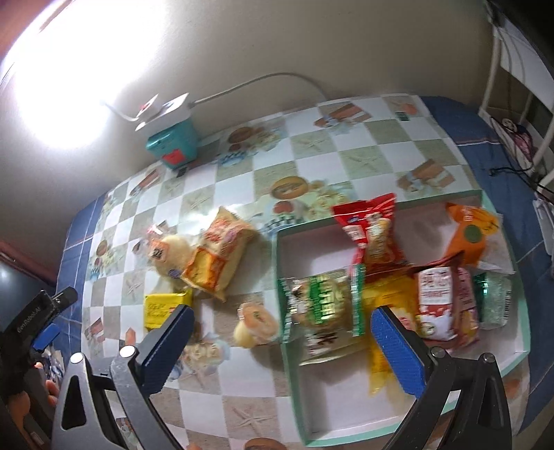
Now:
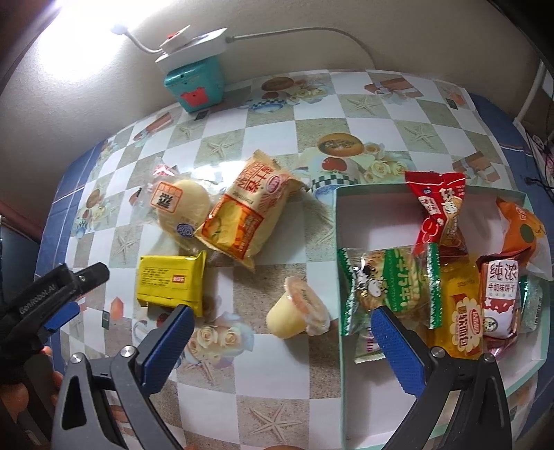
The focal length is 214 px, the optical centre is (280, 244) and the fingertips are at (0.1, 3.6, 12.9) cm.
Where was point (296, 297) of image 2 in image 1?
[247, 317]
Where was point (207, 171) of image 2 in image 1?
[189, 225]
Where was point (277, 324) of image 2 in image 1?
[238, 338]
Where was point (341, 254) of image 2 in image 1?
[279, 283]
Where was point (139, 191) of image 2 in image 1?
[139, 243]
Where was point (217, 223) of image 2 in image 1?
[195, 268]
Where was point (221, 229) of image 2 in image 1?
[198, 272]
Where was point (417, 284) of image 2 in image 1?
[339, 301]
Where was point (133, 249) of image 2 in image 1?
[140, 290]
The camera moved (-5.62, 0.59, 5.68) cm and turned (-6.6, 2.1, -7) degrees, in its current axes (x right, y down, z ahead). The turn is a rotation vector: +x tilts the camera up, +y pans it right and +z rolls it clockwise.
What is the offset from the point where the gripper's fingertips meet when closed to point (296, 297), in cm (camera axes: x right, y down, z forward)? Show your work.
In image 1: (247, 317)
Lens distortion: small
Without the rotation = (247, 317) rotated by (6.6, -2.1, 7) degrees = (233, 286)
Disparity in x = 233 − 296 = -63 px
Pixels from centre = 233 − 280 = -47 px
Depth = (focal length × move right − pixels from centre × move ahead) ÷ disparity = (214 × (-5.62) − (-47) × 5.68) ÷ (-63) = (-1202.68 − (-266.96)) ÷ (-63) = -935.72 ÷ (-63) = 14.9 cm
Right of the camera = (x − centre x) × depth ÷ focal length = (296 − 280) × 14.9 ÷ 214 = 1.1 cm
Down from the camera = (y − centre y) × depth ÷ focal length = (297 − 244) × 14.9 ÷ 214 = 3.7 cm
Offset = (right, down, depth) − fingertips = (1.1, 3.7, 14.9) − (0.1, 3.6, 12.9) = (1.0, 0.1, 2.0) cm
Would the fingertips close on that exact spot? no
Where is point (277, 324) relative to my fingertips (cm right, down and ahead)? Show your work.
In image 1: (238, 338)
Lens distortion: too large to triangulate
Depth ≈ 14.8 cm
Right of the camera ≈ -0.2 cm
Down from the camera ≈ 5.8 cm
Offset = (right, down, depth) − fingertips = (-0.2, 5.8, 14.8) − (0.1, 3.6, 12.9) = (-0.3, 2.2, 1.9) cm
Would the fingertips close on that exact spot? no
